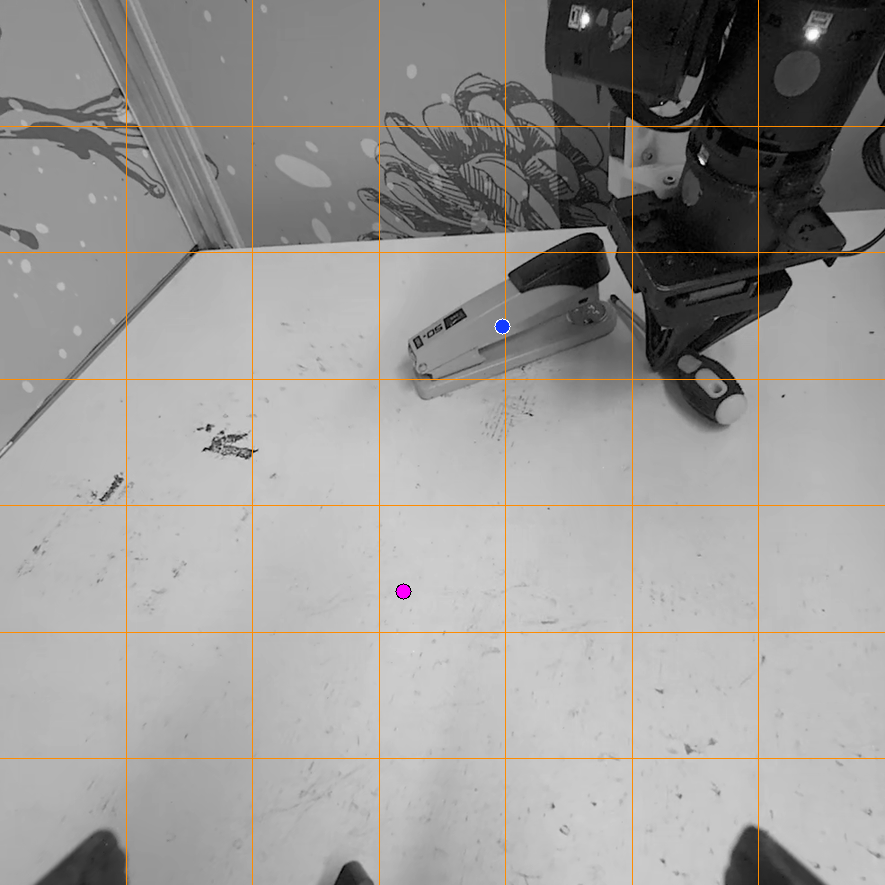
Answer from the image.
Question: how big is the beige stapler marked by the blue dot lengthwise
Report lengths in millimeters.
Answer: 141

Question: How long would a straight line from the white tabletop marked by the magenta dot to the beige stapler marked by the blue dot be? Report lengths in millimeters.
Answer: 191

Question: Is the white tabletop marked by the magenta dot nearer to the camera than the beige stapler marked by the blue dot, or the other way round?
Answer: white tabletop

